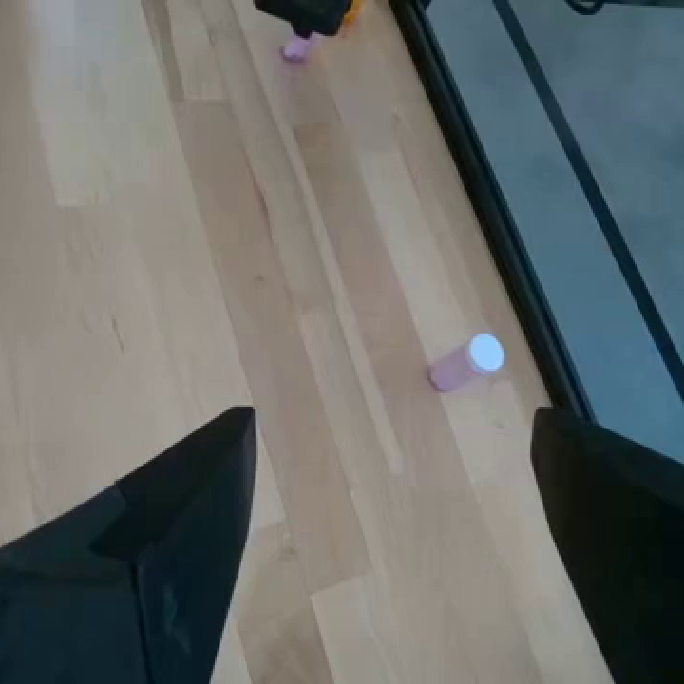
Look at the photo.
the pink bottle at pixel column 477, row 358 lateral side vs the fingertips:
Right.
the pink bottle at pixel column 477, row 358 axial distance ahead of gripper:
29 cm.
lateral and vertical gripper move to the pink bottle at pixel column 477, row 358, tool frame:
Right 9 cm and down 10 cm.
